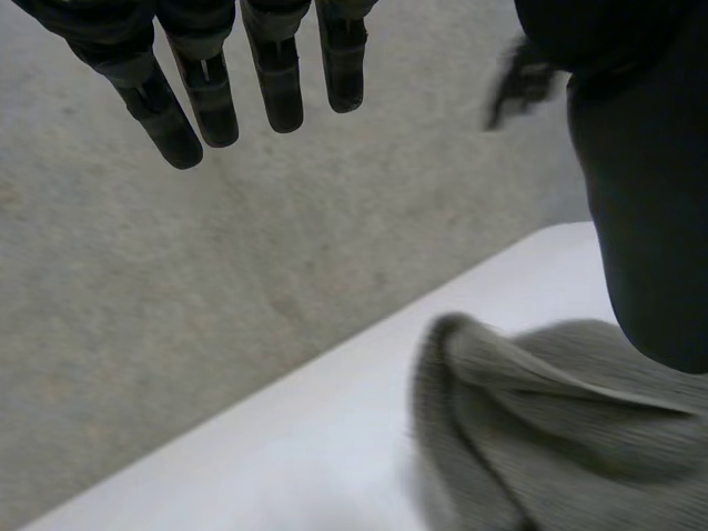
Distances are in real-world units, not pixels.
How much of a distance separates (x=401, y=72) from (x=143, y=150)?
1.576 ft

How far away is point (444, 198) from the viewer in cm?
86.7

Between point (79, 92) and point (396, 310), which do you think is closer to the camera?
point (79, 92)

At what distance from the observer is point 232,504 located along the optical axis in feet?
1.48

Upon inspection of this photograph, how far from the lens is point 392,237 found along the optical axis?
81.6 centimetres

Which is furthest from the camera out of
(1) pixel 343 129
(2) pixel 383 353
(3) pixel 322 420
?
(1) pixel 343 129

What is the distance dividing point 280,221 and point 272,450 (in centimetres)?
35.9

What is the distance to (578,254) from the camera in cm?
72.2

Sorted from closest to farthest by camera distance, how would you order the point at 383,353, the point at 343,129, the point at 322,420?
the point at 322,420 < the point at 383,353 < the point at 343,129

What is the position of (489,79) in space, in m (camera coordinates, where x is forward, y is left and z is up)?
(0.915, -0.286, 0.392)

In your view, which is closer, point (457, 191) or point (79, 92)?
point (79, 92)

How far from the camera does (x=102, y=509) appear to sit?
21.30 inches

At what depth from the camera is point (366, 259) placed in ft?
2.61

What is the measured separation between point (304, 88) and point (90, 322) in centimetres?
49.5

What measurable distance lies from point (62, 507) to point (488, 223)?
86.4 cm

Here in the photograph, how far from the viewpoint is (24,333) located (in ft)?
1.89

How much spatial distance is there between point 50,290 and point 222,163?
11.75 inches

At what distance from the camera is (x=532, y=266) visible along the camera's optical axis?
76.2 cm

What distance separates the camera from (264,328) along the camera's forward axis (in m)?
0.71

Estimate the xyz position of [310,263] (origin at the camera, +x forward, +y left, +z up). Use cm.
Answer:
(74.8, 7.5, 0.3)

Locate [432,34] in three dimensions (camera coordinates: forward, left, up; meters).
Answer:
(0.851, -0.153, 0.451)

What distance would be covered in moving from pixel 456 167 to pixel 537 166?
230 millimetres
